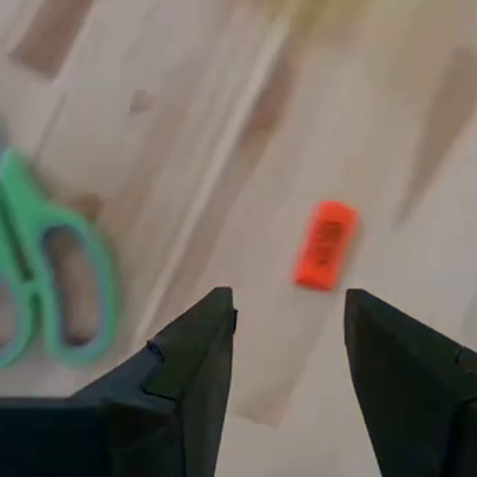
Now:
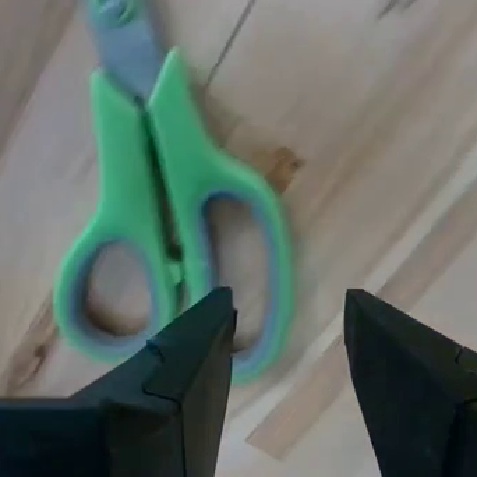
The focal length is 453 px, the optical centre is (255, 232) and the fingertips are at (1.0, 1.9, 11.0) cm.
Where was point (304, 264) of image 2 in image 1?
[120, 267]
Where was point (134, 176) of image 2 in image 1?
out of view
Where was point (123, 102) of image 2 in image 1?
out of view
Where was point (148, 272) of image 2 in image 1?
[9, 291]
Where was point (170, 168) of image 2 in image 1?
[20, 215]
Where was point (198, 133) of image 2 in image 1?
[34, 193]
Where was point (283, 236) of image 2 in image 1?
[103, 250]
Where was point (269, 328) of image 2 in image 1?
[102, 320]
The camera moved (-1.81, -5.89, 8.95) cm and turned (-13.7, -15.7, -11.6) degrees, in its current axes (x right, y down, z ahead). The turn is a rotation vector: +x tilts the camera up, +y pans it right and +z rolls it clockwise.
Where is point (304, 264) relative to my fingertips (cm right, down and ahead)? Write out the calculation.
Match in image 1: (120, 267)
Lens distortion: small
Without the rotation = (120, 267) rotated by (13.7, 15.7, 11.6) degrees = (253, 144)
Parallax in y = 144 - 264 = -120 px
Pixels from centre = 144 - 232 = -88 px
Depth = (focal length × move down - pixels from centre × move ahead) / parallax = (453 × (-5.89) - (-88) × 8.95) / (-120) = (-2668.17 - (-787.6)) / (-120) = -1880.57 / (-120) = 15.7 cm
Right of the camera = (x - centre x) × depth / focal length = (304 - 255) × 15.7 / 453 = 1.7 cm
Down from the camera = (y - centre y) × depth / focal length = (264 - 232) × 15.7 / 453 = 1.1 cm
Offset = (right, down, depth) - fingertips = (1.7, 1.1, 15.7) - (1.0, 1.9, 11.0) = (0.7, -0.8, 4.7) cm
Would closing now pinch that exact spot? no
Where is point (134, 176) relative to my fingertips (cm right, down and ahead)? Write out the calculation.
Match in image 1: out of view, so can't triangulate
Depth ≈ 13.8 cm
Right of the camera = (x - centre x) × depth / focal length = (134 - 255) × 13.8 / 453 = -3.7 cm
Down from the camera = (y - centre y) × depth / focal length = (176 - 232) × 13.8 / 453 = -1.7 cm
Offset = (right, down, depth) - fingertips = (-3.7, -1.7, 13.8) - (1.0, 1.9, 11.0) = (-4.7, -3.6, 2.8) cm
Would closing now pinch that exact spot? no
